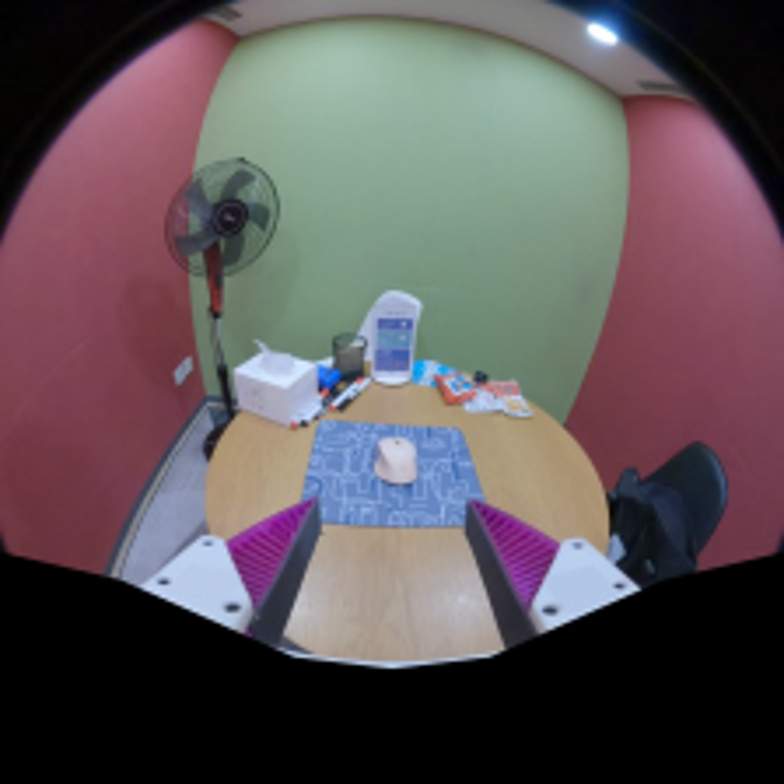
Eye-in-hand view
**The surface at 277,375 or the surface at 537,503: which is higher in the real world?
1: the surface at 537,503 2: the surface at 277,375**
2

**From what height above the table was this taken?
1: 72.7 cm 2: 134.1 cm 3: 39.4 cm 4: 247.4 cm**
3

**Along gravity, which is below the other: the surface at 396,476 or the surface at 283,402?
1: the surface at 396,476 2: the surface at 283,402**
1

